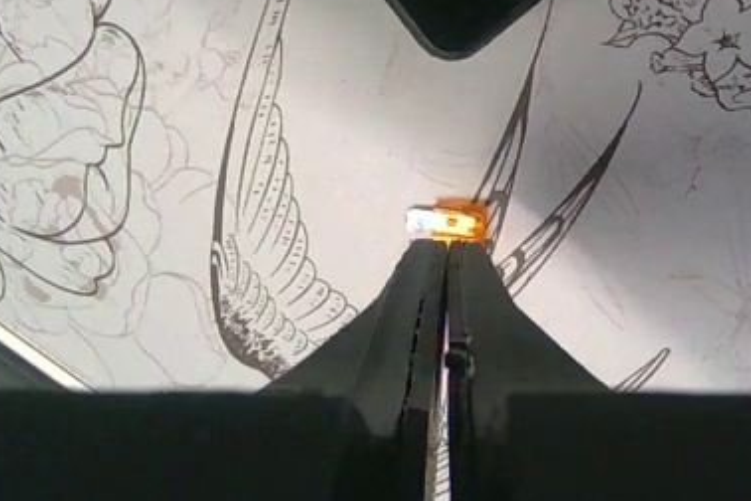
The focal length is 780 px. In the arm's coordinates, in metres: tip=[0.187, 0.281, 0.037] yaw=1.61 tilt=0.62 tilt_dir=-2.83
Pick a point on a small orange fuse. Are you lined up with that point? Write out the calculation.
Small orange fuse: pixel (453, 219)
Going straight down, the gripper lands at: (458, 203)
Gap right in the picture ≈ -0.001 m
Gap up in the picture ≈ -0.004 m
Picture right, in the arm's axes = (cos(yaw), sin(yaw)) = (cos(1.61), sin(1.61)) = (-0.039, 0.999)
Picture up, in the arm's axes = (-sin(yaw), cos(yaw)) = (-0.999, -0.039)
Move = gap right * picture right + gap up * picture up = -0.001 * (-0.039, 0.999) + (-0.004) * (-0.999, -0.039) = (0.004, -0.001) m
Target = tip + move = (0.187, 0.281) + (0.004, -0.001) = (0.191, 0.280) m
Distance to move = sqrt(0.004^2 + (-0.001)^2) = 0.004 m
Lined up (within 0.02 m)? 0.004 < 0.02, so yes
